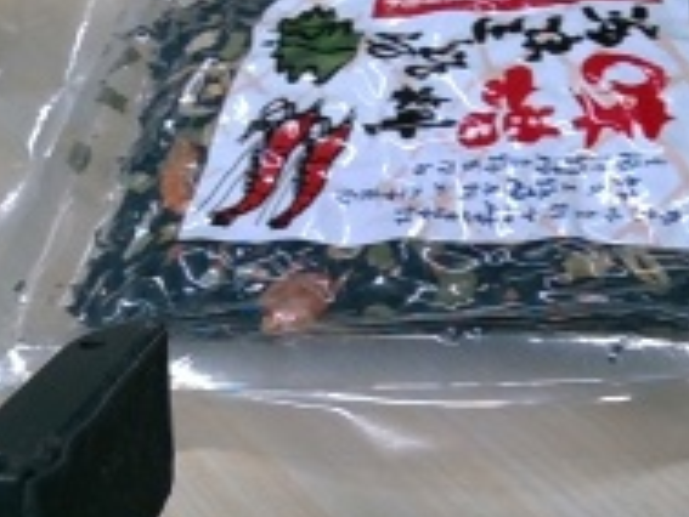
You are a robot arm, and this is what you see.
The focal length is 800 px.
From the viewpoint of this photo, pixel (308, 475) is 159 mm away.
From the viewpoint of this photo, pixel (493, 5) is 218 mm away.
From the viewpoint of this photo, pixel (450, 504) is 149 mm away.
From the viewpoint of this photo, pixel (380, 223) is 180 mm away.
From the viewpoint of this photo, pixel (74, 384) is 79 mm away.
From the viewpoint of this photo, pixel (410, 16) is 223 mm away.
